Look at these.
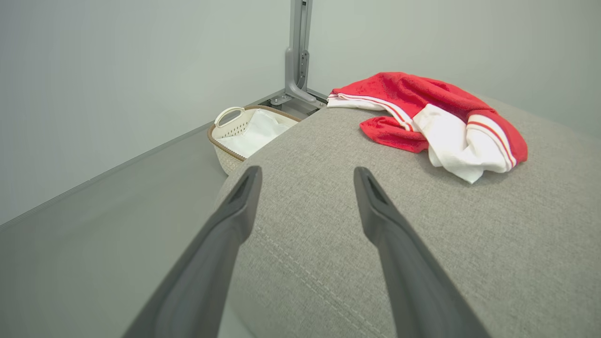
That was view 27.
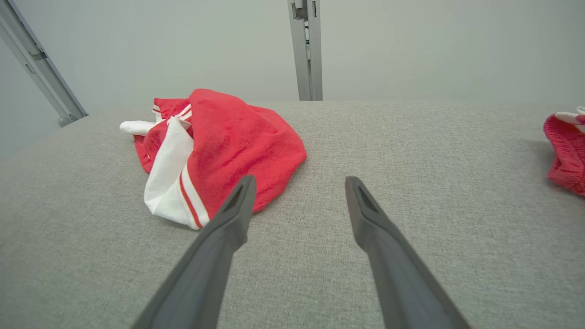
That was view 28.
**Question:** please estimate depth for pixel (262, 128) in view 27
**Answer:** About 28.3 inches

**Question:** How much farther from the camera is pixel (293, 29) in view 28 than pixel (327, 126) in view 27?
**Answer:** 11.2 inches

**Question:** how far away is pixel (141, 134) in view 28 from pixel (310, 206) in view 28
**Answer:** About 10.5 inches

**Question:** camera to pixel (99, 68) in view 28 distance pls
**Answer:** About 31.7 inches

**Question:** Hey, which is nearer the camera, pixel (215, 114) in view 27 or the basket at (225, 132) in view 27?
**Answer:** The basket at (225, 132) in view 27

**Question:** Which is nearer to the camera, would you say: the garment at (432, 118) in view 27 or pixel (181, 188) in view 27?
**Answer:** The garment at (432, 118) in view 27

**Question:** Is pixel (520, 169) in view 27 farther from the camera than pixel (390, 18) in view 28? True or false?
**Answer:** False

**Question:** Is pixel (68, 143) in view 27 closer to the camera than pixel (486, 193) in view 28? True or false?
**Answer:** False

